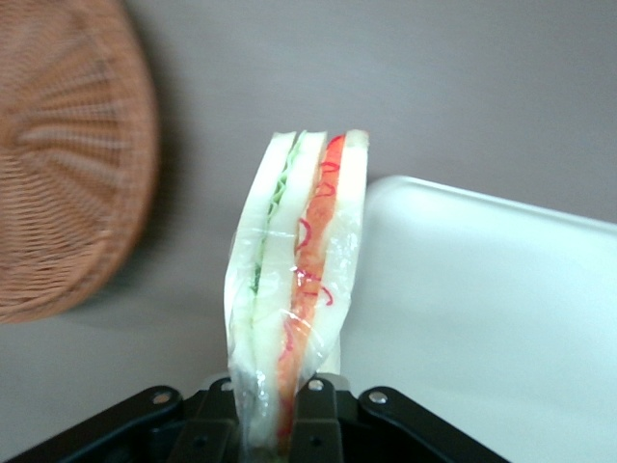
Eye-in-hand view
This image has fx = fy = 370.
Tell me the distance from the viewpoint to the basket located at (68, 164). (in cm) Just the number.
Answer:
29.6
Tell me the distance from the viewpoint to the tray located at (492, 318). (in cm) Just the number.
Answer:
29.5
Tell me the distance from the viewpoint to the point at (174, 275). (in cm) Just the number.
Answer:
31.9
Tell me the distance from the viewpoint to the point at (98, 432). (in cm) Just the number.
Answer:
9.5
